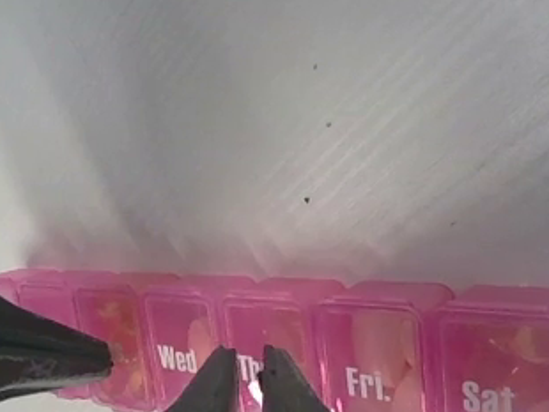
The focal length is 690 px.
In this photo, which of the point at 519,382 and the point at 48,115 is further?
the point at 48,115

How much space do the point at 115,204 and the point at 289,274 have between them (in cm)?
6.9

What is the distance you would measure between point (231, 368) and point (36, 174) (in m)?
0.15

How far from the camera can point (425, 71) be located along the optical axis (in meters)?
0.17

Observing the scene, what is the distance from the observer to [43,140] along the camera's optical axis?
241mm

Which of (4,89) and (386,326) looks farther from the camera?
(4,89)

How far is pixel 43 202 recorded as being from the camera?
9.74 inches

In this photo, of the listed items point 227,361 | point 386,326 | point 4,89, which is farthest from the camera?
point 4,89

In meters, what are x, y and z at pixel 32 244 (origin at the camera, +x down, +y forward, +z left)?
(0.015, 0.255, 0.092)

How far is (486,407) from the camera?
0.14 m

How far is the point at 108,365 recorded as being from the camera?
20.0 cm

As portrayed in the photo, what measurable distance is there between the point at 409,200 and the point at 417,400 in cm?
5.1

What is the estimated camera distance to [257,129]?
0.636 feet

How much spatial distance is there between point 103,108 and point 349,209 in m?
0.09

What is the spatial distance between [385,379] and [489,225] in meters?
0.04

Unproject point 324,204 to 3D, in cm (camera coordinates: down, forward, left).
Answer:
(0.0, 18.7, -1.3)

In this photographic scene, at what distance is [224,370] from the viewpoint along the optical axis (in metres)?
0.12

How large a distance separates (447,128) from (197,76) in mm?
75

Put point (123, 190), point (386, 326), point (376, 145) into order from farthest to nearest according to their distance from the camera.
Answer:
point (123, 190) → point (376, 145) → point (386, 326)

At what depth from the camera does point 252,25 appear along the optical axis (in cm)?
18.9

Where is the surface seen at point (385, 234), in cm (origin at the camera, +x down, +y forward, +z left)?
(0.7, 17.9, -2.8)

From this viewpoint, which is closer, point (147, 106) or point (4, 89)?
point (147, 106)

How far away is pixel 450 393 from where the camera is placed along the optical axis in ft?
0.47
